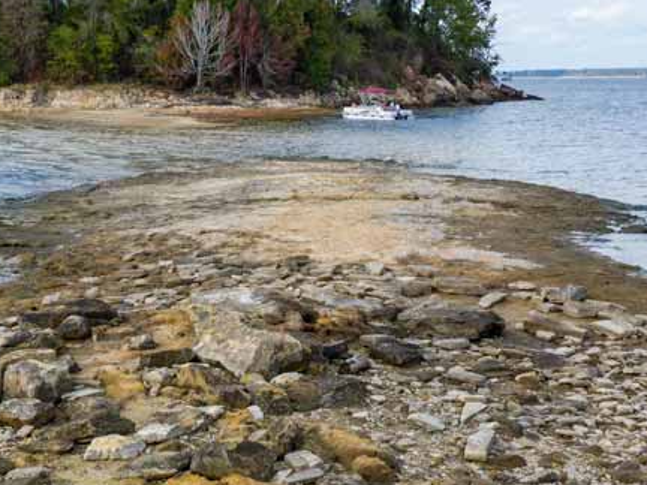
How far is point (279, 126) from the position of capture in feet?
196

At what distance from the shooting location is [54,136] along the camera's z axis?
1960 inches

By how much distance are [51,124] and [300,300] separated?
174 feet

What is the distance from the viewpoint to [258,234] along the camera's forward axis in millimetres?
18789

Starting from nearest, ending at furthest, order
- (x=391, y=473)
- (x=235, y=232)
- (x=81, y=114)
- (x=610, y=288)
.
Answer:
(x=391, y=473) → (x=610, y=288) → (x=235, y=232) → (x=81, y=114)

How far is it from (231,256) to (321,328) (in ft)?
18.8

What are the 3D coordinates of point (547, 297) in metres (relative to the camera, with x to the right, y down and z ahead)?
(3.17, 0.79, 13.37)

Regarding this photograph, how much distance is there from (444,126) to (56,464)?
195 feet

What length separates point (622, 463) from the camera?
7.51 metres

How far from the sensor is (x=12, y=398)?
8.55 m

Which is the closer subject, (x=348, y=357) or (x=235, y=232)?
(x=348, y=357)

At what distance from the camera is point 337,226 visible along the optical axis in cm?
1983

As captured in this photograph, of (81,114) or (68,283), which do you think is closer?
(68,283)

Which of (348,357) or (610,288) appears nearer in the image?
(348,357)

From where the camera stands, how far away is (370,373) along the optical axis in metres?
9.61

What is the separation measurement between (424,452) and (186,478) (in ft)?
6.70

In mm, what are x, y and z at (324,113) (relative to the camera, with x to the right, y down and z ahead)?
(-62, -10869, 76989)

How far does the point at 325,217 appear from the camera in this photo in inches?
832

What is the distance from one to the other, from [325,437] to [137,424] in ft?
5.59

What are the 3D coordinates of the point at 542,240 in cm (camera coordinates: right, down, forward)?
(453, -4, 1948)

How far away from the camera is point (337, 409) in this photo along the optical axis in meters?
8.49

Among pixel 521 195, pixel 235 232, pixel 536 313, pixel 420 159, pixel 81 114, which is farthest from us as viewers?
pixel 81 114

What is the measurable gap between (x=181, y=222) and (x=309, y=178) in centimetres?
922
